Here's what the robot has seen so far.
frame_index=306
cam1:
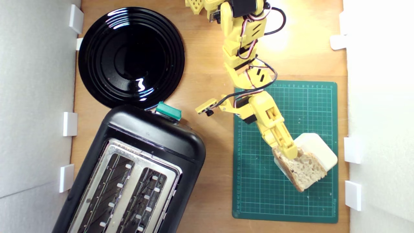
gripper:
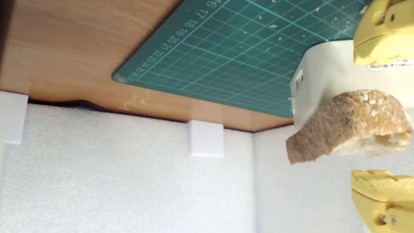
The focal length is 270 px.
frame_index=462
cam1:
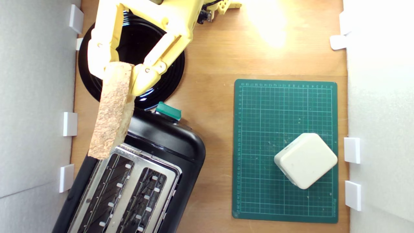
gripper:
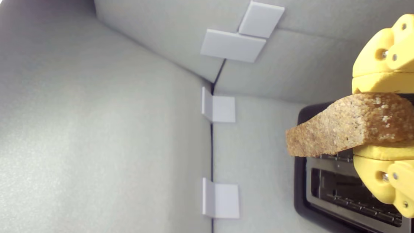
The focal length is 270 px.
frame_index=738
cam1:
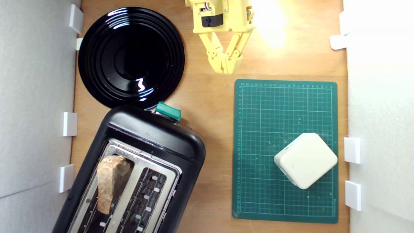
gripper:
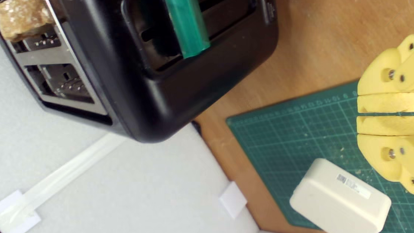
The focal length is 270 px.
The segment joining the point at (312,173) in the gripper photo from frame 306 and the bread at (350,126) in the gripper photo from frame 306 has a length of 33.7cm.
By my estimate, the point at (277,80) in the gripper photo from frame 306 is 33.9cm from the camera.
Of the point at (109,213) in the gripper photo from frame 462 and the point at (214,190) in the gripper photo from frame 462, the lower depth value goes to the point at (109,213) in the gripper photo from frame 462.
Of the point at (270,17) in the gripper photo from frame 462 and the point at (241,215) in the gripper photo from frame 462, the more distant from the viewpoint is the point at (241,215) in the gripper photo from frame 462.
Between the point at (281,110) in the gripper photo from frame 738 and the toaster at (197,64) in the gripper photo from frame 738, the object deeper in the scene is the point at (281,110) in the gripper photo from frame 738.
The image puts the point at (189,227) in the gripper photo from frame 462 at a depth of 51.3cm.
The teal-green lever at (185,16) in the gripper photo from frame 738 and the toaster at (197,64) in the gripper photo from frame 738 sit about 5.9cm from each other.
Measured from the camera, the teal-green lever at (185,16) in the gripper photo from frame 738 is 24.6cm away.
